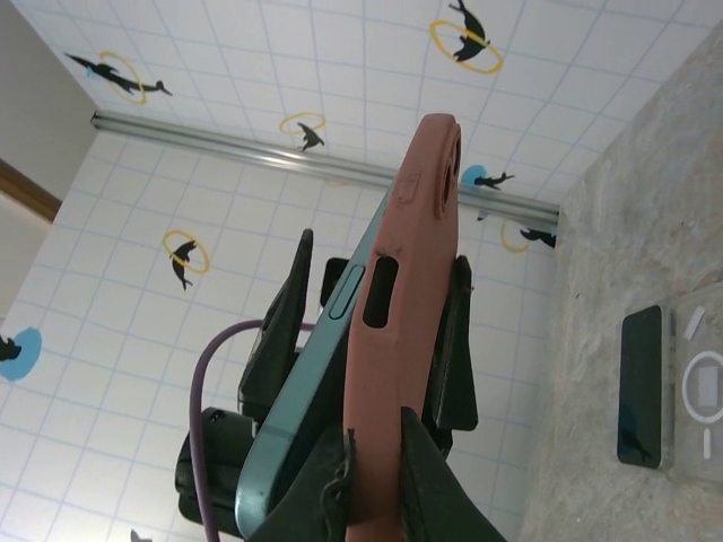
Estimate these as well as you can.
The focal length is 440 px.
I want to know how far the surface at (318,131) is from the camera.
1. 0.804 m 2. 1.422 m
1. 0.804 m

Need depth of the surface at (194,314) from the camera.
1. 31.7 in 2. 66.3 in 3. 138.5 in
1. 31.7 in

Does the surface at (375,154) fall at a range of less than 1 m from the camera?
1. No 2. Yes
2. Yes

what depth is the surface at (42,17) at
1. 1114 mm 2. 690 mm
2. 690 mm

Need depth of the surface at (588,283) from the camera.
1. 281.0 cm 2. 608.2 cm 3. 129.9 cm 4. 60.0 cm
4. 60.0 cm

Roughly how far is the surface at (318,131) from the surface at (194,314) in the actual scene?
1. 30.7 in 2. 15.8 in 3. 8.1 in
2. 15.8 in

